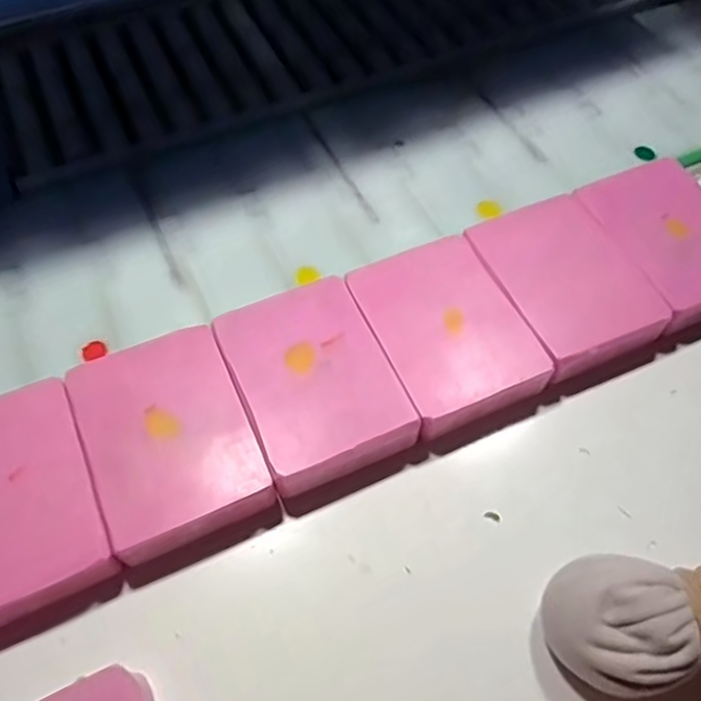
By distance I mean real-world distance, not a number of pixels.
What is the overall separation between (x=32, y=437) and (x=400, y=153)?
0.217 meters

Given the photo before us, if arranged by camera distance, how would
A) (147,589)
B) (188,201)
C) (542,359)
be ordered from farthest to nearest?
1. (188,201)
2. (542,359)
3. (147,589)

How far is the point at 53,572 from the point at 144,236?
15.4 cm

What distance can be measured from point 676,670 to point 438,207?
211 millimetres

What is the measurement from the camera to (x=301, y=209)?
0.309 metres

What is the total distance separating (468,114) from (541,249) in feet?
0.354

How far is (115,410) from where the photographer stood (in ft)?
0.780

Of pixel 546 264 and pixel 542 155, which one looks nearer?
pixel 546 264

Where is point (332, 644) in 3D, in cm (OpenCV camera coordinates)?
(-0.6, 10.0, 21.7)

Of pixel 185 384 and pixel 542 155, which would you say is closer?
pixel 185 384

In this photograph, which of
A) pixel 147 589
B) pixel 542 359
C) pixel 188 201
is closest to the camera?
pixel 147 589

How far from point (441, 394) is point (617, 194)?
0.139 meters

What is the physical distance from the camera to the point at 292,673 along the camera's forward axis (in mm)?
213

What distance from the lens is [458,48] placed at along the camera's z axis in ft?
1.264

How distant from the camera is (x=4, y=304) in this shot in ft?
0.909

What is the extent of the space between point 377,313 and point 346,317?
0.013 metres

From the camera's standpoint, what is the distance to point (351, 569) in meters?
0.228

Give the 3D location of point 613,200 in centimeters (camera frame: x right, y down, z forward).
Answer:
(12.3, -7.0, 29.7)

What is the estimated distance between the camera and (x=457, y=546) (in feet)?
0.759

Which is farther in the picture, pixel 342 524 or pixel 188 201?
pixel 188 201

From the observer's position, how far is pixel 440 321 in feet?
0.855

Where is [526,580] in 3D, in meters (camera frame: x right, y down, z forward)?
(0.062, 0.082, 0.226)

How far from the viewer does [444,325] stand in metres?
0.259
